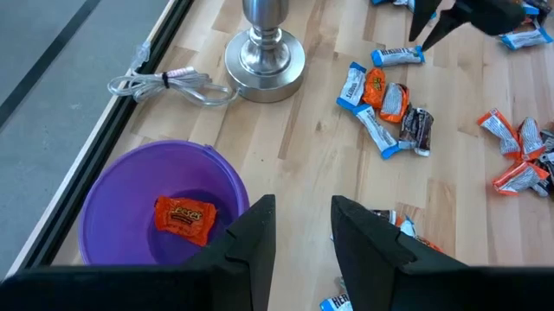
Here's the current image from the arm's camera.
I need to know whether the orange-wrapped candy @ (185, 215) is too wide for fingers that open to 0.03 m. Is it?
[A] No
[B] Yes
[B]
If the robot picked up the purple cup, which way would it have to carry it in the image to reach the orange-wrapped candy, down or up?
[A] down
[B] up
[A]
